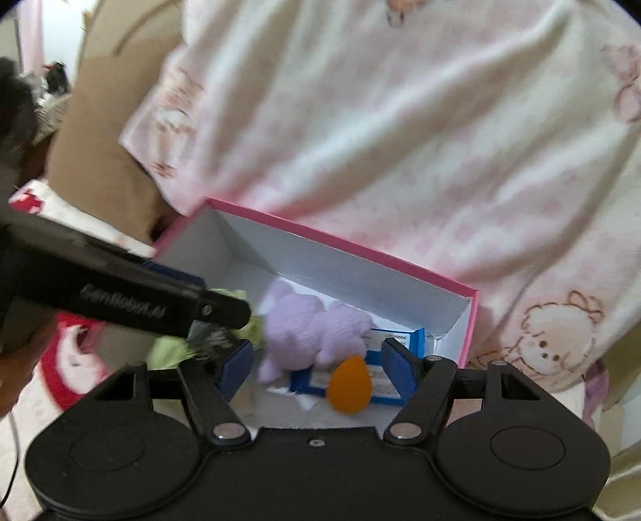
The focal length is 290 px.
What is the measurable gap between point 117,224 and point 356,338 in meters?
0.42

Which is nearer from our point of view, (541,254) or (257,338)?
(541,254)

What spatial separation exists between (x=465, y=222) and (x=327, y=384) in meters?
0.19

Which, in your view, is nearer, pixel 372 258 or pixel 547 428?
pixel 547 428

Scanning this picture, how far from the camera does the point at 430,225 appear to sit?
24.7 cm

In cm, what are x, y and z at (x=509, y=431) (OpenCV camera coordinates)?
(4.3, 3.4, 5.0)

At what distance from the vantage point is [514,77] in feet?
0.47

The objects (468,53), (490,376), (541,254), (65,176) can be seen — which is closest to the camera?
(490,376)

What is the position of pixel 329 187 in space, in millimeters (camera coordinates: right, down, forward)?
(14, -82, 268)

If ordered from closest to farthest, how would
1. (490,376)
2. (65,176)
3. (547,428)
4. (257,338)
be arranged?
1. (547,428)
2. (490,376)
3. (257,338)
4. (65,176)

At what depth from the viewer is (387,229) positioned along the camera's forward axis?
275 mm

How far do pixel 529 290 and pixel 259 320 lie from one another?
9.89 inches

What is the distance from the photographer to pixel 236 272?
36.0cm

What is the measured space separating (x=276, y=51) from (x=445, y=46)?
5.60 inches

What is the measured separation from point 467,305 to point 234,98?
29.0 cm

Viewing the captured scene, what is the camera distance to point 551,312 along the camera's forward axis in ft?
0.67

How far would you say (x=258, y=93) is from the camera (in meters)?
0.24

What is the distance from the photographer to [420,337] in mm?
282

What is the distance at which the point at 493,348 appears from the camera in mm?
254

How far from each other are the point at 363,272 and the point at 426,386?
0.21 meters

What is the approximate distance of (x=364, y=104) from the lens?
0.21 metres

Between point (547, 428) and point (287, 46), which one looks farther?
point (287, 46)

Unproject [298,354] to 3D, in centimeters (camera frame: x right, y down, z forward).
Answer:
(-1.4, 6.9, 26.2)
